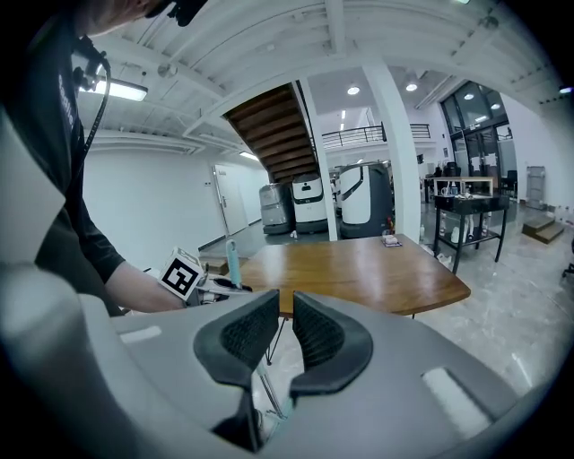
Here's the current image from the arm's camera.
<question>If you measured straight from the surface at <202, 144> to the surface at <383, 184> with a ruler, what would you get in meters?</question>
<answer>3.43 m</answer>
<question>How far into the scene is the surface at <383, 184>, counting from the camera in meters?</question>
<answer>1.53 m</answer>
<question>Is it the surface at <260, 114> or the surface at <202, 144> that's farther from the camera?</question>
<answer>The surface at <202, 144></answer>
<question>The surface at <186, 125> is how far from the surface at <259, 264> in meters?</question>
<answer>2.68 m</answer>
